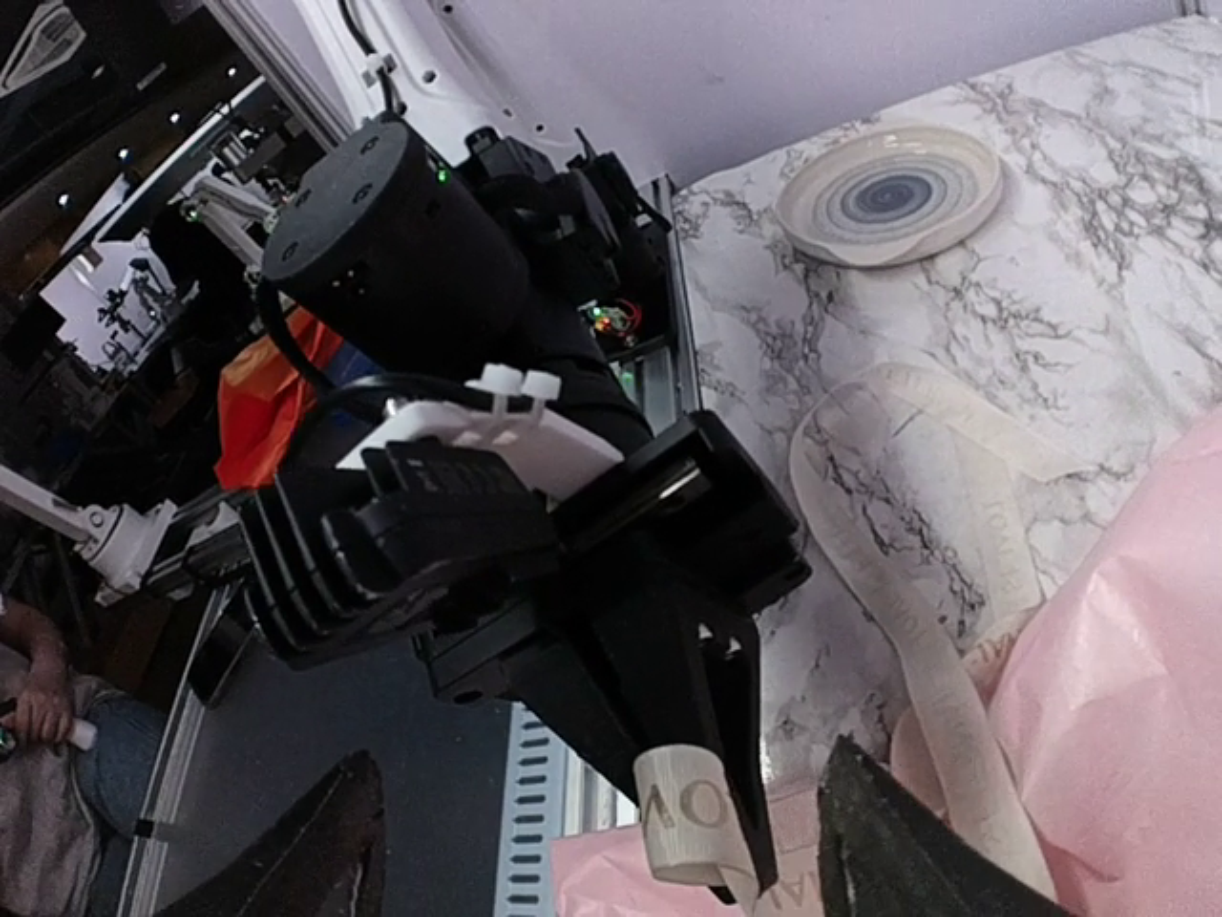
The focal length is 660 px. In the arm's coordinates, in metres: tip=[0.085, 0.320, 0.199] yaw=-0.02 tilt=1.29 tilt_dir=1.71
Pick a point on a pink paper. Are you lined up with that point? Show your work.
Pink paper: pixel (1110, 696)
Where the gripper would land if lowered vertically: (679, 826)
Offset right in the image ~ 0.107 m
Offset up in the image ~ 0.019 m
Image right, in the arm's axes = (cos(yaw), sin(yaw)) = (cos(-0.02), sin(-0.02)) = (1.000, -0.020)
Image up, in the arm's axes = (-sin(yaw), cos(yaw)) = (0.020, 1.000)
Move = offset right * image right + offset up * image up = 0.107 * (1.000, -0.020) + 0.019 * (0.020, 1.000) = (0.107, 0.017) m
Goal = tip + move = (0.085, 0.320) + (0.107, 0.017) = (0.192, 0.337) m
Distance to move = sqrt(0.107**2 + 0.017**2) = 0.108 m
Lined up (within 0.02 m)? 0.108 >= 0.02, so no
